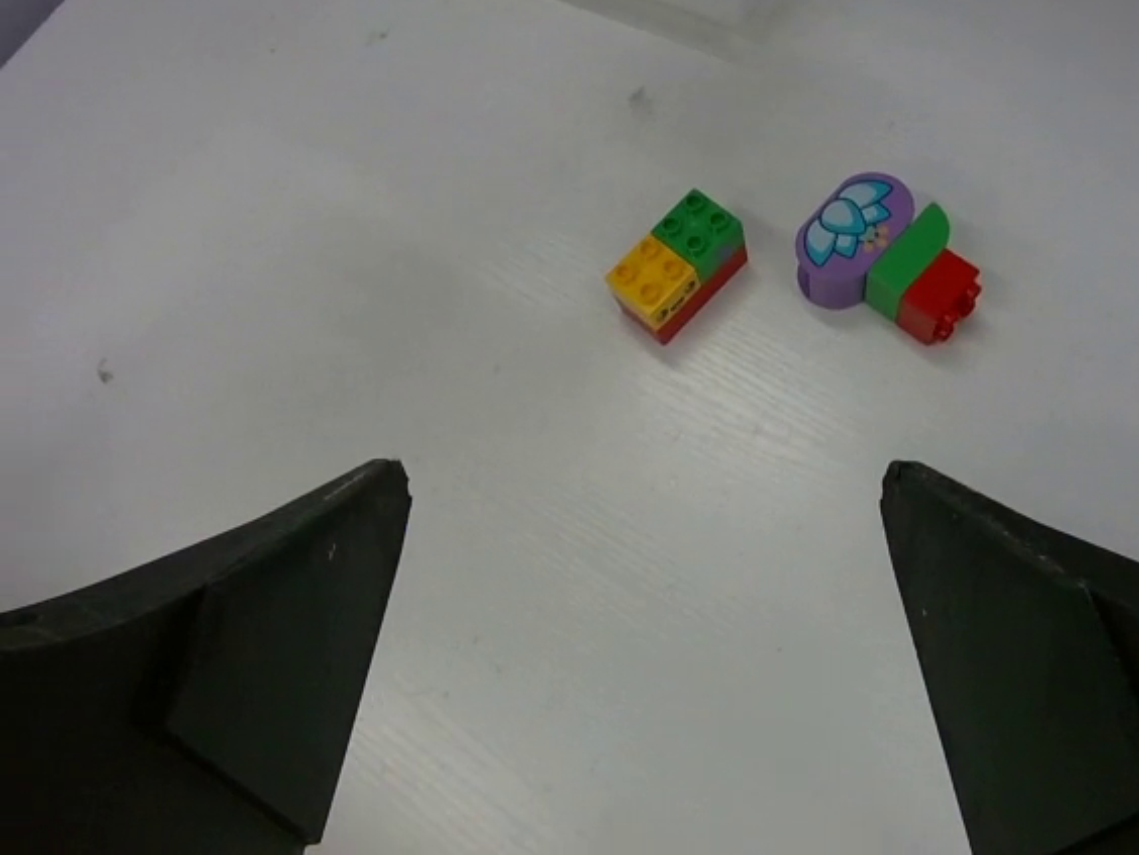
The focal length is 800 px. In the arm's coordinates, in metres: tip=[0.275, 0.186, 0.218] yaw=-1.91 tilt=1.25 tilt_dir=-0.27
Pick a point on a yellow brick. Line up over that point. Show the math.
Yellow brick: pixel (653, 279)
Spot straight below the gripper: (746, 600)
Offset right in the picture ≈ -0.033 m
Offset up in the picture ≈ 0.141 m
Picture right, in the arm's axes = (cos(yaw), sin(yaw)) = (cos(-1.91), sin(-1.91)) = (-0.333, -0.943)
Picture up, in the arm's axes = (-sin(yaw), cos(yaw)) = (0.943, -0.333)
Move = offset right × picture right + offset up × picture up = -0.033 × (-0.333, -0.943) + 0.141 × (0.943, -0.333) = (0.144, -0.016) m
Target = tip + move = (0.275, 0.186) + (0.144, -0.016) = (0.419, 0.170) m
Distance to move = √(0.144² + (-0.016)²) = 0.145 m
Lined up before moving (within 0.02 m)? 0.145 ≥ 0.02, so no
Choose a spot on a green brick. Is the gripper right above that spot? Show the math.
Green brick: pixel (697, 229)
Spot straight below the gripper: (746, 600)
Offset right in the picture ≈ -0.012 m
Offset up in the picture ≈ 0.166 m
Picture right, in the arm's axes = (cos(yaw), sin(yaw)) = (cos(-1.91), sin(-1.91)) = (-0.333, -0.943)
Picture up, in the arm's axes = (-sin(yaw), cos(yaw)) = (0.943, -0.333)
Move = offset right × picture right + offset up × picture up = -0.012 × (-0.333, -0.943) + 0.166 × (0.943, -0.333) = (0.161, -0.044) m
Target = tip + move = (0.275, 0.186) + (0.161, -0.044) = (0.436, 0.142) m
Distance to move = √(0.161² + (-0.044)²) = 0.167 m
Lined up (within 0.02 m)? 0.167 ≥ 0.02, so no
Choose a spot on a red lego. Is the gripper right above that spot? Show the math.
Red lego: pixel (944, 290)
Spot straight below the gripper: (746, 600)
Offset right in the picture ≈ 0.096 m
Offset up in the picture ≈ 0.126 m
Picture right, in the arm's axes = (cos(yaw), sin(yaw)) = (cos(-1.91), sin(-1.91)) = (-0.333, -0.943)
Picture up, in the arm's axes = (-sin(yaw), cos(yaw)) = (0.943, -0.333)
Move = offset right × picture right + offset up × picture up = 0.096 × (-0.333, -0.943) + 0.126 × (0.943, -0.333) = (0.087, -0.132) m
Target = tip + move = (0.275, 0.186) + (0.087, -0.132) = (0.362, 0.054) m
Distance to move = √(0.087² + (-0.132)²) = 0.158 m
Lined up (within 0.02 m)? 0.158 ≥ 0.02, so no
